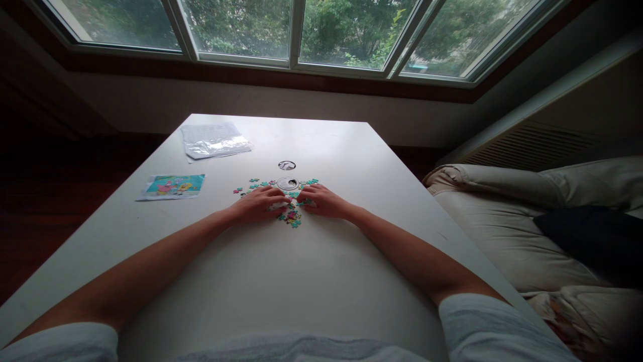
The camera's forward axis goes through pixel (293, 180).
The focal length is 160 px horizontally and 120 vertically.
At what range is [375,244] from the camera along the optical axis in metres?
0.340

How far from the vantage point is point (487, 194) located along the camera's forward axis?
1172 mm

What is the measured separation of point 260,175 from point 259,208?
0.601 ft

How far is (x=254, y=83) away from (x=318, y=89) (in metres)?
0.494

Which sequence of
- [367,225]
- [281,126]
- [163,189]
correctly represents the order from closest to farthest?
[367,225], [163,189], [281,126]

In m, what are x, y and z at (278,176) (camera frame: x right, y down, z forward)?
(-0.047, -0.017, 0.504)

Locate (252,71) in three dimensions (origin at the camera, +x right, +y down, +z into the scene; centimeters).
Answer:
(-29.6, -103.1, 112.5)

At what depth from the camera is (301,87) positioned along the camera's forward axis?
122.8 cm

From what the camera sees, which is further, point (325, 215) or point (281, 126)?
point (281, 126)

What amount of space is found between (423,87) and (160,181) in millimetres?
1894

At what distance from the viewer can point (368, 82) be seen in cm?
118.1

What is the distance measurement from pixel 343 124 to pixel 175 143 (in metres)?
0.767

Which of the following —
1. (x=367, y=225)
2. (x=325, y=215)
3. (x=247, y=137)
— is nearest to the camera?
(x=367, y=225)

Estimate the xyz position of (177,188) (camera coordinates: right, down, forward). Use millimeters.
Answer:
(-332, 32, 445)

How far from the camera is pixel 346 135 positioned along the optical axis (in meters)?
0.740

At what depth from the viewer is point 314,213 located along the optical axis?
389 millimetres

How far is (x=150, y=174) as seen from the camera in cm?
47.5

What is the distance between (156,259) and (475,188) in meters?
1.675

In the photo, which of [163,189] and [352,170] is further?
[352,170]

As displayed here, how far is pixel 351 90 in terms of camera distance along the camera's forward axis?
48.95 inches

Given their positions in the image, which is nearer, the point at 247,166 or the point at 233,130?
the point at 247,166

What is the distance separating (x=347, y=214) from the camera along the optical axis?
1.150 feet

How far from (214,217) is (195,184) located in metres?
0.200
